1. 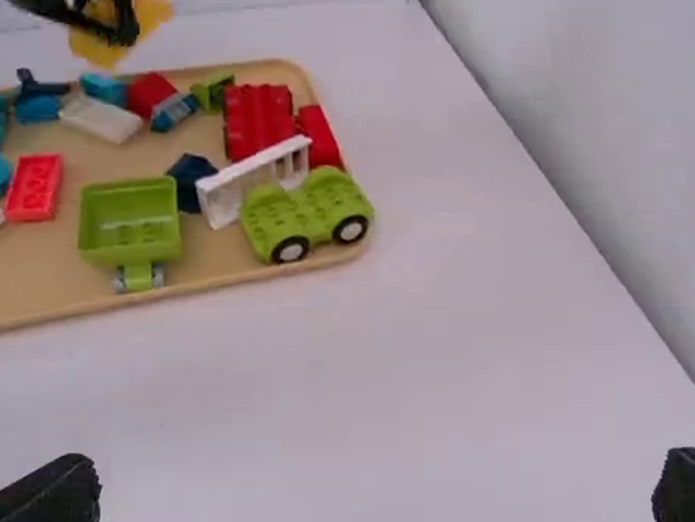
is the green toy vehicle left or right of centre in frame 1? Left.
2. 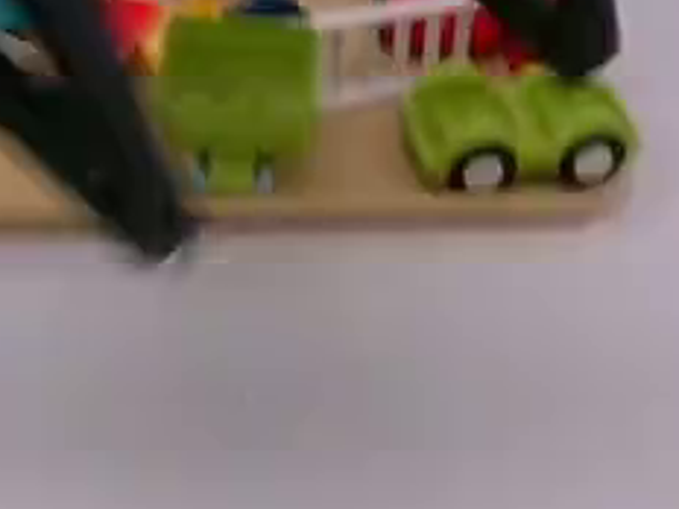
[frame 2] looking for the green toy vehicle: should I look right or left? Right.
